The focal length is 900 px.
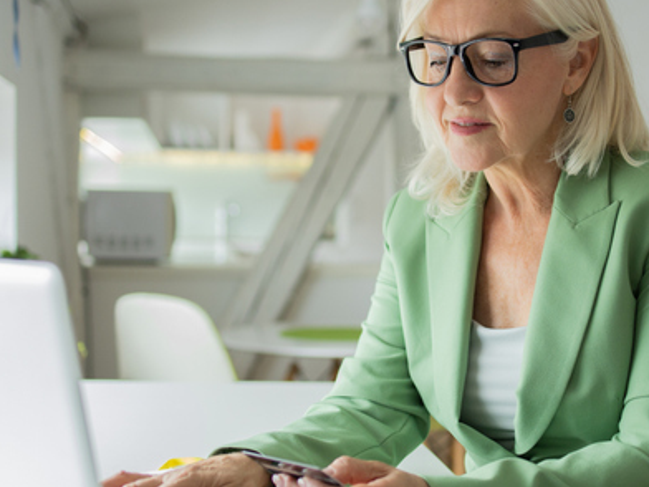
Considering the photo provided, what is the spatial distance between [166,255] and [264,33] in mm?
2282

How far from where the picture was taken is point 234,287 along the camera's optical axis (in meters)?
5.21

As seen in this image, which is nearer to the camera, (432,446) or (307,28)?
(432,446)

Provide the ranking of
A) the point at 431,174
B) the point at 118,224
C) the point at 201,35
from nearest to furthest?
the point at 431,174 → the point at 118,224 → the point at 201,35

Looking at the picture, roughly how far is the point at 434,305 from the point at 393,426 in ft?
0.61

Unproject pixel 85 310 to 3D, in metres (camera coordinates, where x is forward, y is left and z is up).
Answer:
(5.06, 1.31, -0.37)

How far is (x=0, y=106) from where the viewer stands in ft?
10.8

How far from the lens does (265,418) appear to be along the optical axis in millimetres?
1603

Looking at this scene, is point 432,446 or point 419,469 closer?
point 419,469

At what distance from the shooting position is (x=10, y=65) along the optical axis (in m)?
3.37

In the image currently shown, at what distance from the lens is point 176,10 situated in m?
5.35

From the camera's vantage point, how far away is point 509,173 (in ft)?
4.34

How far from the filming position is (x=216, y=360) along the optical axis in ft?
9.82

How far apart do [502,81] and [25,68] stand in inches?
113

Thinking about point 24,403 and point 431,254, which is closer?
point 24,403

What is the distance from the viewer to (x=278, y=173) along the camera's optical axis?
820 cm

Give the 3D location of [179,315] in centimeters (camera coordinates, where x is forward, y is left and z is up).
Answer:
(310, 49, -25)

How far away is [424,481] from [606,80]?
68 centimetres

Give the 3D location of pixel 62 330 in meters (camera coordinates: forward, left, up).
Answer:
(0.62, 0.17, -0.06)

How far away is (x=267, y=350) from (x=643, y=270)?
8.14 feet

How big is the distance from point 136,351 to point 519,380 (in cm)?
229

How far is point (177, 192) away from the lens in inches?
336

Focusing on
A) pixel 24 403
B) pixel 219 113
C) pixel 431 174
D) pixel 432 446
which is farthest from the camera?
pixel 219 113
